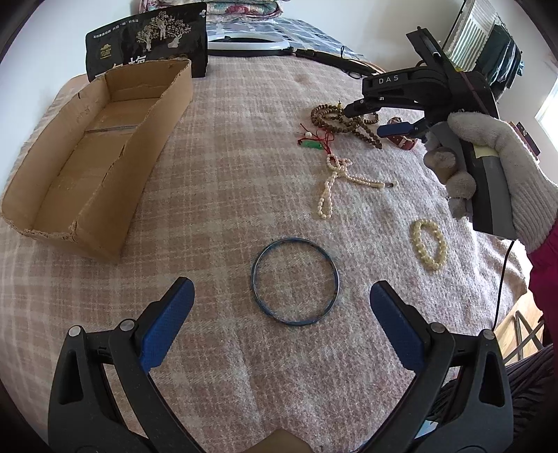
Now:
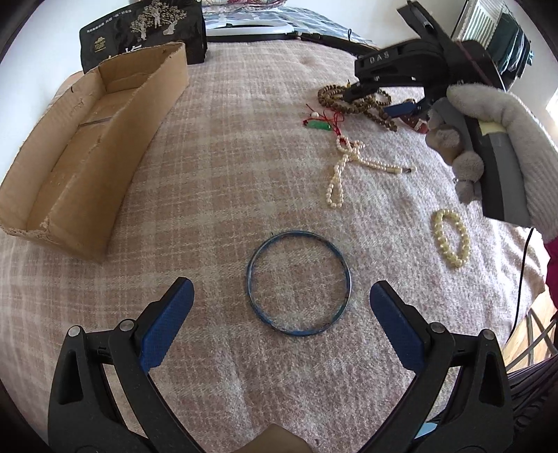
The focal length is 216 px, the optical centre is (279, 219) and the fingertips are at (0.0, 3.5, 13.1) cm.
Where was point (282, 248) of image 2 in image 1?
[281, 252]
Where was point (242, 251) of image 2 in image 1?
[247, 254]
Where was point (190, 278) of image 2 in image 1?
[202, 277]
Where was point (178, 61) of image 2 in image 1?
[186, 78]
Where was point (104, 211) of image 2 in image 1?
[122, 217]
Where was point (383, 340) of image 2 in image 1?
[368, 331]
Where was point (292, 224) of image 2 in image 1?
[289, 232]
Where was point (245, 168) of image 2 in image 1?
[248, 183]
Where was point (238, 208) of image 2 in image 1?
[243, 218]
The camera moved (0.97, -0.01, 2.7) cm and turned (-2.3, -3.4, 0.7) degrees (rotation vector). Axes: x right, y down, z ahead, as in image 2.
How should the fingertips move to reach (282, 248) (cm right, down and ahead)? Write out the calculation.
Same point in image 1: (281, 252)
Lens distortion: small
Without the rotation = (281, 252) rotated by (2.3, 3.4, -0.7) degrees = (294, 243)
Shift in x = 294 − 282 = 12 px
Pixels from centre = 294 − 279 = 15 px
Depth = (focal length × move right − pixels from centre × move ahead) ÷ shift = (216 × 0.97 − 15 × 2.7) ÷ 12 = (209.52 − 40.5) ÷ 12 = 169.02 ÷ 12 = 14.1 cm
Right of the camera = (x − centre x) × depth ÷ focal length = (282 − 279) × 14.1 ÷ 216 = 0.2 cm
Down from the camera = (y − centre y) × depth ÷ focal length = (248 − 219) × 14.1 ÷ 216 = 1.9 cm
Offset = (right, down, depth) − fingertips = (0.2, 1.9, 14.1) − (0.0, 3.5, 13.1) = (0.2, -1.6, 1.0) cm
Would the fingertips close on that exact spot? no
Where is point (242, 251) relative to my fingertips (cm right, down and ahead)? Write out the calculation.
Same point in image 1: (247, 254)
Lens distortion: small
Without the rotation = (247, 254) rotated by (2.3, 3.4, -0.7) degrees = (261, 245)
Shift in x = 261 − 242 = 19 px
Pixels from centre = 261 − 279 = -18 px
Depth = (focal length × move right − pixels from centre × move ahead) ÷ shift = (216 × 0.97 − (-18) × 2.7) ÷ 19 = (209.52 − (-48.6)) ÷ 19 = 258.12 ÷ 19 = 13.6 cm
Right of the camera = (x − centre x) × depth ÷ focal length = (242 − 279) × 13.6 ÷ 216 = -2.3 cm
Down from the camera = (y − centre y) × depth ÷ focal length = (251 − 219) × 13.6 ÷ 216 = 2.0 cm
Offset = (right, down, depth) − fingertips = (-2.3, 2.0, 13.6) − (0.0, 3.5, 13.1) = (-2.3, -1.5, 0.5) cm
Would the fingertips close on that exact spot? maybe
